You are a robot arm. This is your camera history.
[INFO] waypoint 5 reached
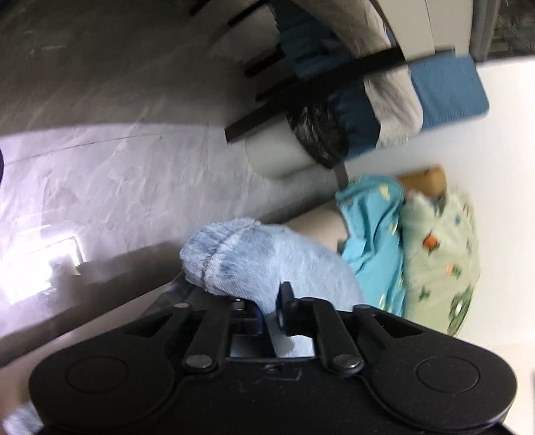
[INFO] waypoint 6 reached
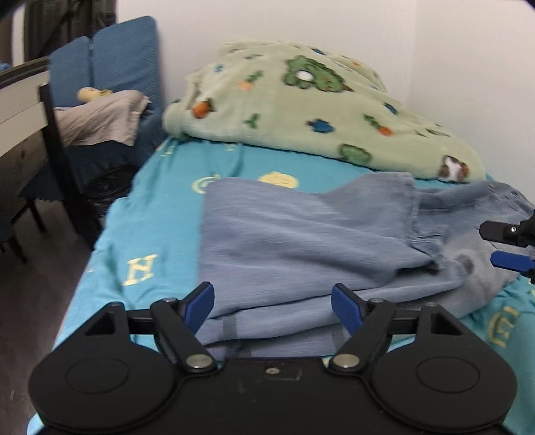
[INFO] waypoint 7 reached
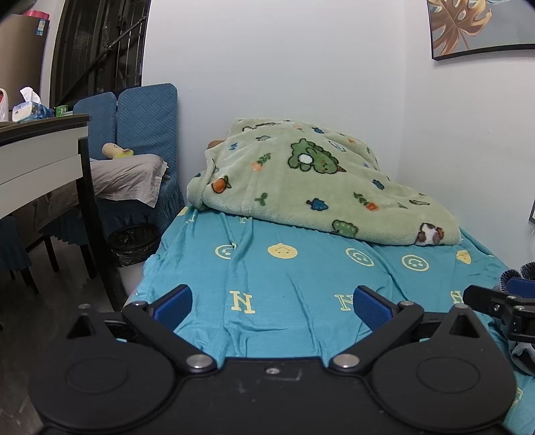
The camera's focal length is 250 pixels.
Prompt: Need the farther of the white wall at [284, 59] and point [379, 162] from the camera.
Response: Between the white wall at [284, 59] and point [379, 162], the one lying at greater depth is point [379, 162].

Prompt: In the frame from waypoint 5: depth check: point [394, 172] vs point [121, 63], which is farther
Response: Looking at point [394, 172] and point [121, 63], the one further back is point [394, 172].

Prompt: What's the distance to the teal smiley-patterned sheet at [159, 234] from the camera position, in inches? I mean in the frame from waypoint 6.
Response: The distance between the lens and the teal smiley-patterned sheet at [159, 234] is 12.5in.

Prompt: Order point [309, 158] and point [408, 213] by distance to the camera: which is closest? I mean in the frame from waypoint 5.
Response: Depth-wise, of point [309, 158] and point [408, 213], the nearer is point [408, 213].

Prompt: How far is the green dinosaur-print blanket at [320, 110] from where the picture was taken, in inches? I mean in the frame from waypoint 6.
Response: The depth of the green dinosaur-print blanket at [320, 110] is 21.0in.

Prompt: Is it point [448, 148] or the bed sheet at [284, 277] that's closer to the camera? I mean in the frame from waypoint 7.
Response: Weighing point [448, 148] against the bed sheet at [284, 277] for camera distance, the nearer is the bed sheet at [284, 277].

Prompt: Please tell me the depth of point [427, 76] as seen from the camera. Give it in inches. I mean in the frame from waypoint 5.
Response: From where the picture was taken, point [427, 76] is about 28.8in away.

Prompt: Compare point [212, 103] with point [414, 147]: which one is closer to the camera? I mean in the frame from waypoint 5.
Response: The nearer to the camera, of point [212, 103] and point [414, 147], is point [212, 103].

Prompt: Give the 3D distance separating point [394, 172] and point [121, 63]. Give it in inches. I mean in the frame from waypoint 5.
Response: The direct distance between point [394, 172] and point [121, 63] works out to 45.2in.

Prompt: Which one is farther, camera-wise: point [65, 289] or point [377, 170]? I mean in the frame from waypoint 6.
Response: Between point [65, 289] and point [377, 170], the object deeper in the scene is point [65, 289].

